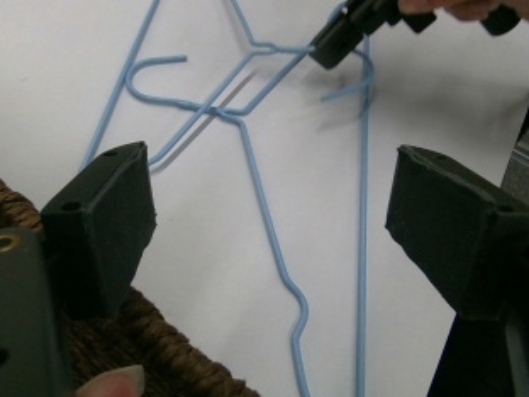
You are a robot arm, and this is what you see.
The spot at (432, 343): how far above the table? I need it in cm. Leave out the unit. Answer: 0.0
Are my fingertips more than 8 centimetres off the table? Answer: yes
